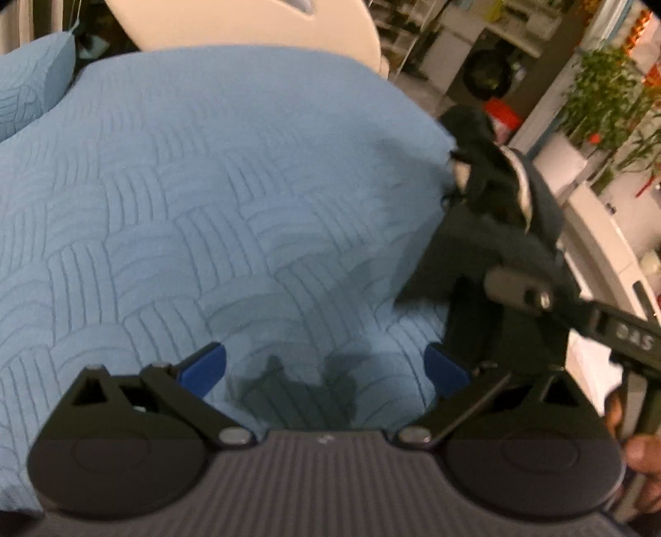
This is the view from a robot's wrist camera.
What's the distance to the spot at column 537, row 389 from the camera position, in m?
That's 0.072 m.
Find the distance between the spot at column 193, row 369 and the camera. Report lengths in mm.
107 mm from the camera.
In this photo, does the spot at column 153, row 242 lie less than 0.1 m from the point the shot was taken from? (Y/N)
N.
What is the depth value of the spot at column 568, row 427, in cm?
About 5.3 cm.
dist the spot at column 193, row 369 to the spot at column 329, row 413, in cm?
It's about 13.2 cm.
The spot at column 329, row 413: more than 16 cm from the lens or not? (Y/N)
Y.
